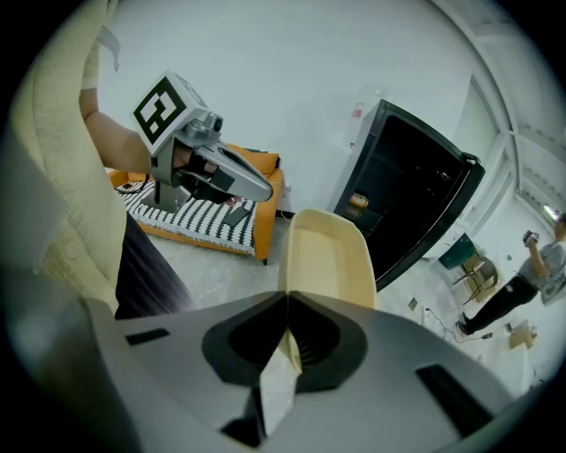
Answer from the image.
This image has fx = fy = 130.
**Pick the nearer of pixel (316, 130) and pixel (300, 216). Use a full sentence.**
Of pixel (316, 130) and pixel (300, 216), the one in front from the camera's view is pixel (300, 216).

**Locate any container with one point.**
(326, 253)

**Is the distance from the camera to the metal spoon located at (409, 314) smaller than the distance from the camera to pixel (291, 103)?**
I don't see any metal spoon in this image.

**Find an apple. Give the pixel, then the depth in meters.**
I can't see the apple here.

